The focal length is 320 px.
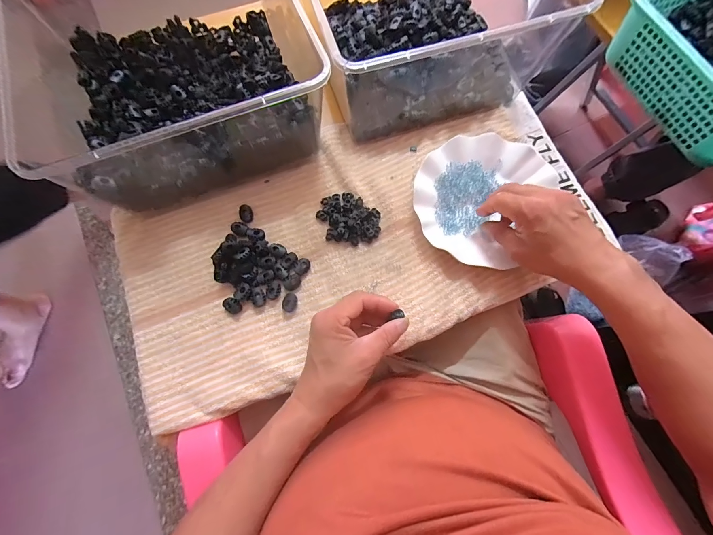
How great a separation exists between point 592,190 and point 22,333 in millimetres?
1624

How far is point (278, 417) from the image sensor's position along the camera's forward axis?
0.308 metres

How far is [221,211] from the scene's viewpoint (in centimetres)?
42.4

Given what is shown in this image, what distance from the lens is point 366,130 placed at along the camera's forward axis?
16.90 inches

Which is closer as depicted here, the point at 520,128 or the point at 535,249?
the point at 535,249

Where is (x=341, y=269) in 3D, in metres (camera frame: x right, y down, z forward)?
(-0.019, 0.002, 0.400)

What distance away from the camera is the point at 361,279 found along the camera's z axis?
1.300 feet

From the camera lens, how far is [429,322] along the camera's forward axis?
38.0 centimetres

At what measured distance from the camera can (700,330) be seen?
28.5 centimetres

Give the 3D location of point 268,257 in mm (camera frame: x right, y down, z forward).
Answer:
(-109, -12, 394)

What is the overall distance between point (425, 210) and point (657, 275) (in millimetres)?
766

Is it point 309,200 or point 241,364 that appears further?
point 309,200

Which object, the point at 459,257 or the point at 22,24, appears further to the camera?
the point at 22,24

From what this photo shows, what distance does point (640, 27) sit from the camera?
1.378 feet

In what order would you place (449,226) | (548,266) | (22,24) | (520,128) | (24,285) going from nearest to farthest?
(548,266) → (449,226) → (520,128) → (24,285) → (22,24)

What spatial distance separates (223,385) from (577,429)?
42.1 cm

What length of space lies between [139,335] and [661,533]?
1.964ft

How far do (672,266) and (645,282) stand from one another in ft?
2.162

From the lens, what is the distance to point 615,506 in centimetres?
34.4

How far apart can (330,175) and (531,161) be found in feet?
0.877

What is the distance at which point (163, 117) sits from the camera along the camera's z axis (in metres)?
0.428

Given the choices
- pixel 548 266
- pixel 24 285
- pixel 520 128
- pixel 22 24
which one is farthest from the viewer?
pixel 22 24

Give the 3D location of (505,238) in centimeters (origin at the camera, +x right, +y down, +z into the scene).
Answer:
(16.6, -3.2, 35.4)
